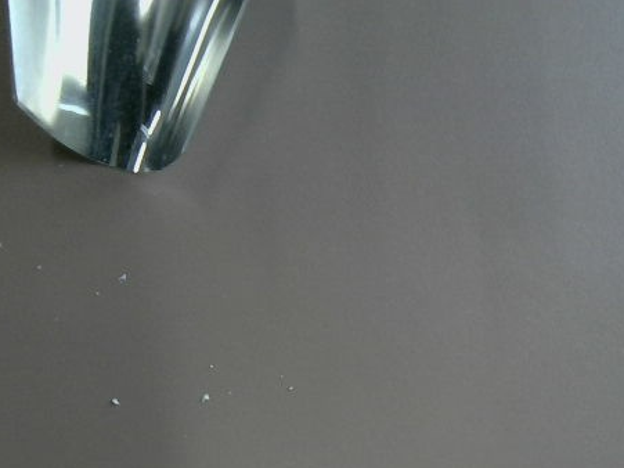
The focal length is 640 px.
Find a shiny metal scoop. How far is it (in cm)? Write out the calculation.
Location: (114, 74)
Edges: (15, 85), (212, 85)
Size in the image = 212 - 15 = 197 px
Actual size ≈ 7.6 cm
Depth = focal length × actual size / size in the image = 640 × 7.6 / 197 = 24.7 cm
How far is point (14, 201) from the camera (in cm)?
27.7
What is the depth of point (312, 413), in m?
0.297
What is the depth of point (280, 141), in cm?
28.5
